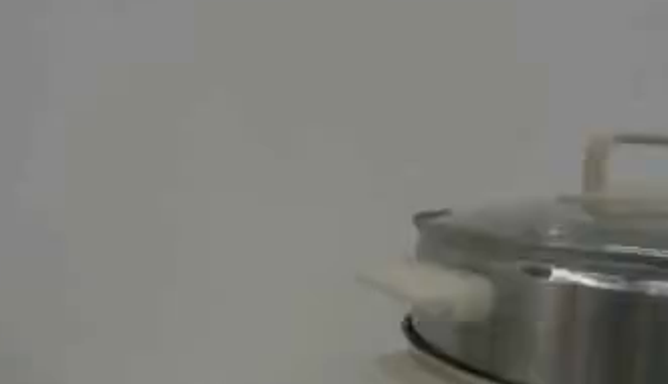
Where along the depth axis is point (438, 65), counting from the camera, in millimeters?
about 673 millimeters
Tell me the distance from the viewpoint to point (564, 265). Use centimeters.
about 30.0 centimeters
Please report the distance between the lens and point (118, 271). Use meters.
about 0.640 meters
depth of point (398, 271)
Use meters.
about 0.361 meters
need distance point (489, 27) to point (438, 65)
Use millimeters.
about 63 millimeters
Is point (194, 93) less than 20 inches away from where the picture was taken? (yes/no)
no
